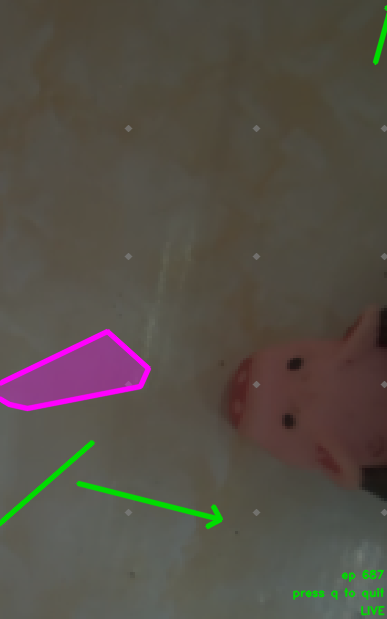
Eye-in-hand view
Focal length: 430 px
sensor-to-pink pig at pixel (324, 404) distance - 8.4 centimetres.
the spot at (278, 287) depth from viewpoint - 11.5 centimetres.
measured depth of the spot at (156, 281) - 11.1 centimetres.
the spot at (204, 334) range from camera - 10.9 centimetres.
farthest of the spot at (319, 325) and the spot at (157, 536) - The spot at (319, 325).
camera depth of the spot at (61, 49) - 12.4 centimetres.
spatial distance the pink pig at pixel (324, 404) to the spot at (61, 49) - 10.7 centimetres.
